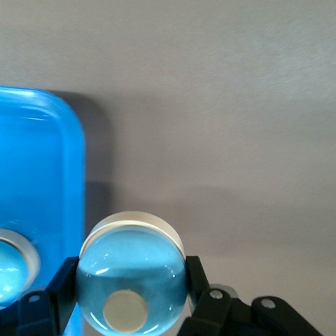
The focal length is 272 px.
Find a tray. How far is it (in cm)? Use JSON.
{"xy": [1, 176], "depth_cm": 23.4}
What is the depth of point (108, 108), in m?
0.215
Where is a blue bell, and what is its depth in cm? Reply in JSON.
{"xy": [131, 280], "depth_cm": 11.8}
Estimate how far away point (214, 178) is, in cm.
22.5
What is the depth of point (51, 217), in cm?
24.1
